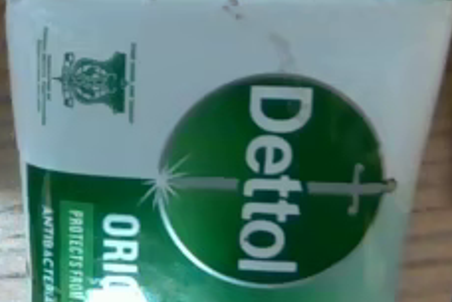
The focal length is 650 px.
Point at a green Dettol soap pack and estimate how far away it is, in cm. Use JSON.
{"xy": [226, 62], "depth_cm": 7.5}
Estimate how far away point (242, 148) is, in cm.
7.7
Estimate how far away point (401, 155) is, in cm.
7.8
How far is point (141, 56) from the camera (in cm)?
7.6
